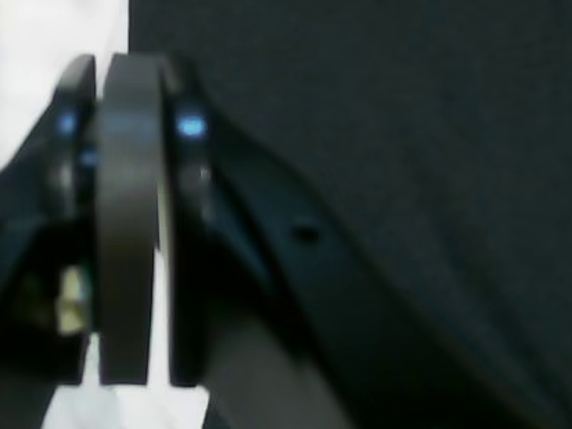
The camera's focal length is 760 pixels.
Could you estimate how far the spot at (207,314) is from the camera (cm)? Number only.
9.3
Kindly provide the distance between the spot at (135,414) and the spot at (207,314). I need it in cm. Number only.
9.9
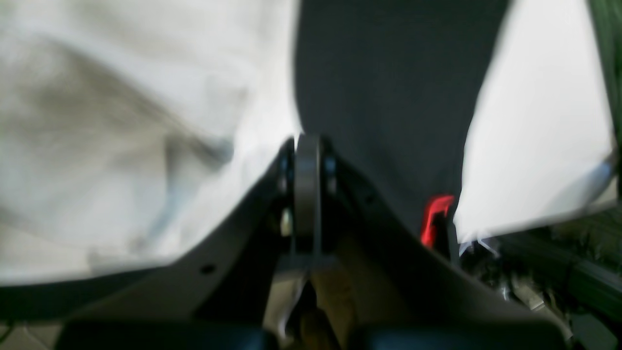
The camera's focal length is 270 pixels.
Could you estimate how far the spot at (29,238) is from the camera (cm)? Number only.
14.4
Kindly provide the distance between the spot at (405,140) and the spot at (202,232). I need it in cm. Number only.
17.7
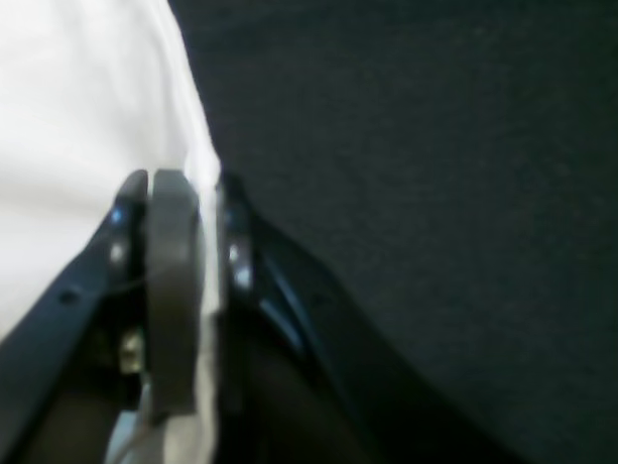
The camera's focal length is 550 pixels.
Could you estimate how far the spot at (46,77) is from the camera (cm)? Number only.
14.3
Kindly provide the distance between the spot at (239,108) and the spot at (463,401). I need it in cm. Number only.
9.9
